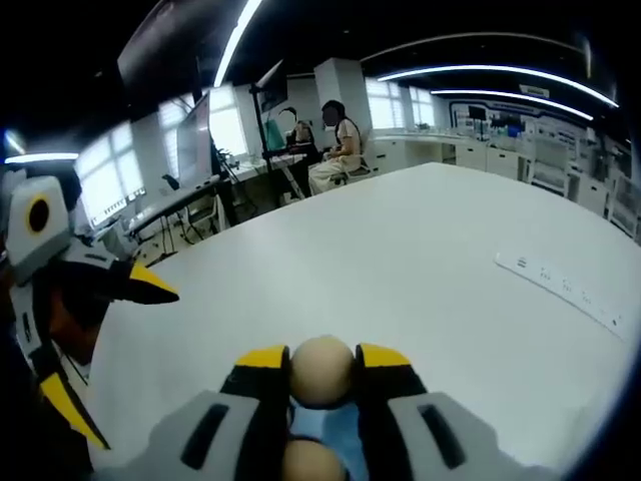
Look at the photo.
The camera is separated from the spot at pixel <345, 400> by 8.7 centimetres.
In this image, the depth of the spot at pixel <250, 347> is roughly 17.2 centimetres.
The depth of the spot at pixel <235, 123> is 333.0 centimetres.
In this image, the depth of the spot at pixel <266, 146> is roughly 148.3 centimetres.
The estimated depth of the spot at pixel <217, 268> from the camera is 30.7 centimetres.
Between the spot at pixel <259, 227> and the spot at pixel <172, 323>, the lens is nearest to the spot at pixel <172, 323>.
